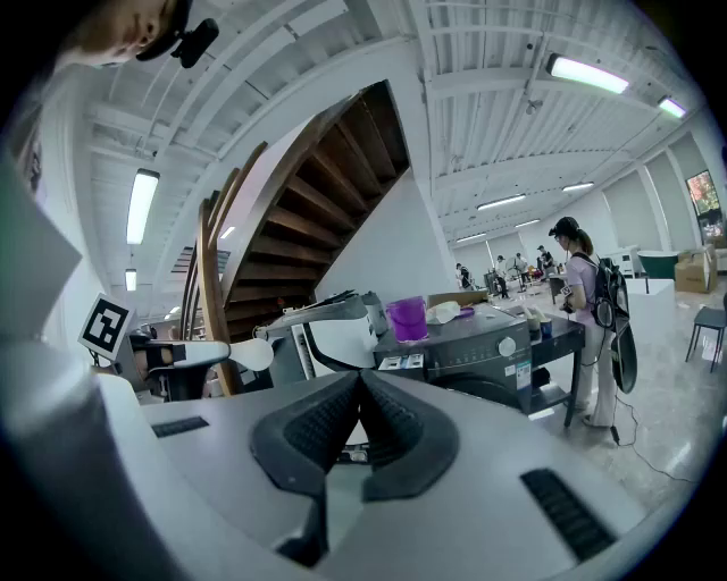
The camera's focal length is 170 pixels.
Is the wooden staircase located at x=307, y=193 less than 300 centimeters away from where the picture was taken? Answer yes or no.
yes
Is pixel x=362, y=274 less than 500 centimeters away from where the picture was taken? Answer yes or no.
yes
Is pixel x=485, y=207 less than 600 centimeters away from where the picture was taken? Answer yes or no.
yes
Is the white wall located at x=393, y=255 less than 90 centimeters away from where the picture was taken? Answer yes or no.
no
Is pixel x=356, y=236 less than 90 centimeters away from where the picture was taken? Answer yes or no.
no
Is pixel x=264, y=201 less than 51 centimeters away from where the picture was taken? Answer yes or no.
no
